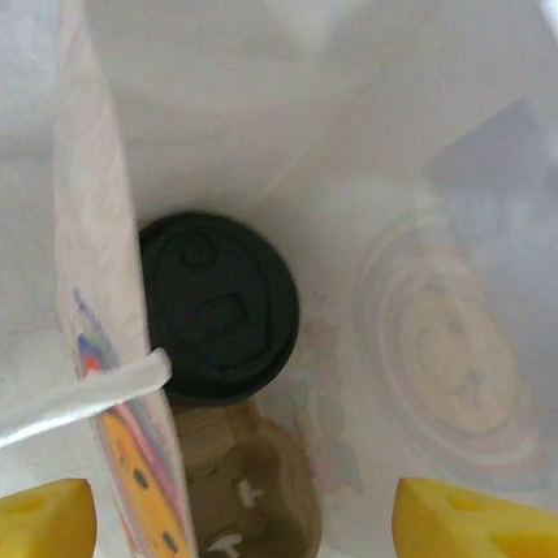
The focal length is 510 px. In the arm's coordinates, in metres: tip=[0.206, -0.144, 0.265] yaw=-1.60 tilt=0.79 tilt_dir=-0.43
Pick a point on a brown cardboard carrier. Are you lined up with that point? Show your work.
Brown cardboard carrier: pixel (254, 533)
Spot straight below the gripper: (97, 466)
Error right in the image ~ 0.098 m
Error up in the image ~ -0.042 m
Image right, in the arm's axes = (cos(yaw), sin(yaw)) = (cos(-1.60), sin(-1.60)) = (-0.029, -1.000)
Image up, in the arm's axes = (-sin(yaw), cos(yaw)) = (1.000, -0.029)
Move = error right * image right + error up * image up = 0.098 * (-0.029, -1.000) + (-0.042) * (1.000, -0.029) = (-0.045, -0.097) m
Target = tip + move = (0.206, -0.144) + (-0.045, -0.097) = (0.161, -0.241) m
Length of the move = sqrt((-0.045)**2 + (-0.097)**2) = 0.107 m
Lined up (within 0.02 m)? 0.107 >= 0.02, so no
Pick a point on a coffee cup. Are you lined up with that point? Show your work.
Coffee cup: pixel (219, 306)
Spot straight below the gripper: (97, 466)
Error right in the image ~ 0.031 m
Error up in the image ~ 0.069 m
Image right, in the arm's axes = (cos(yaw), sin(yaw)) = (cos(-1.60), sin(-1.60)) = (-0.029, -1.000)
Image up, in the arm's axes = (-sin(yaw), cos(yaw)) = (1.000, -0.029)
Move = error right * image right + error up * image up = 0.031 * (-0.029, -1.000) + 0.069 * (1.000, -0.029) = (0.068, -0.033) m
Target = tip + move = (0.206, -0.144) + (0.068, -0.033) = (0.274, -0.177) m
Length of the move = sqrt(0.068**2 + (-0.033)**2) = 0.076 m
Lined up (within 0.02 m)? 0.076 >= 0.02, so no
